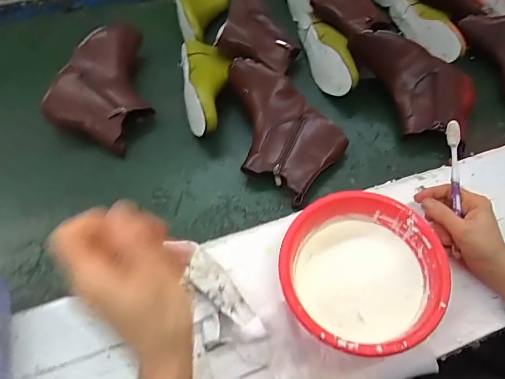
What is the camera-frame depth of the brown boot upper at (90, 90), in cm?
67.7
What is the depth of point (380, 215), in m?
0.412
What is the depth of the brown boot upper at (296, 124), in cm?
62.0
